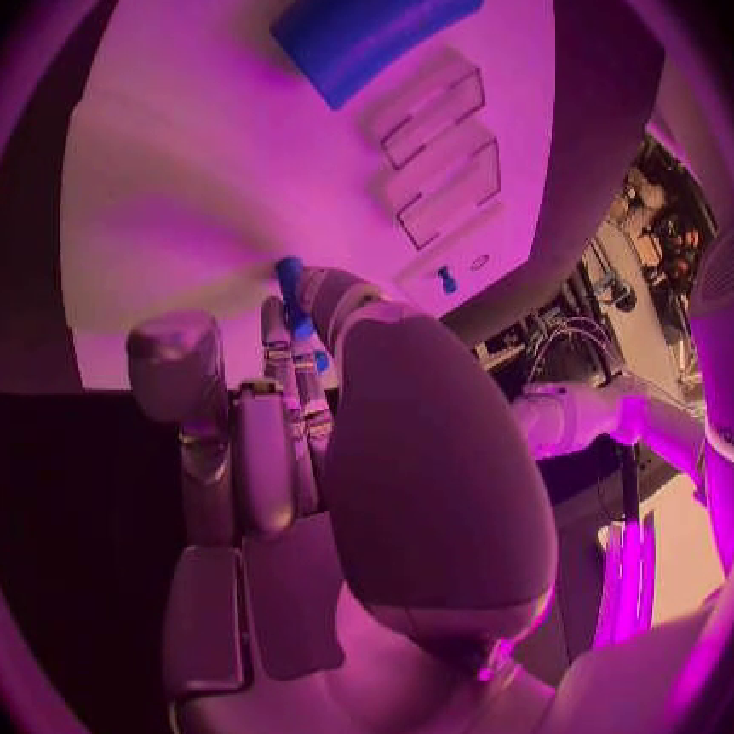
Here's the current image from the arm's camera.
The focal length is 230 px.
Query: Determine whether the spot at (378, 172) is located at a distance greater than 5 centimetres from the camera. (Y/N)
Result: Y
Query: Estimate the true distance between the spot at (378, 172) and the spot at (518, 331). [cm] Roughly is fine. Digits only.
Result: 175
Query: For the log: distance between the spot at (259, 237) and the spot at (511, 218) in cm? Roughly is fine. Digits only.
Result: 22
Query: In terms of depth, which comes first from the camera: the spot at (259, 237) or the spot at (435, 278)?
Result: spot at (259, 237)
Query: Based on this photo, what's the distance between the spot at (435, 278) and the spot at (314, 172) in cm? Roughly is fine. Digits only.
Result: 16
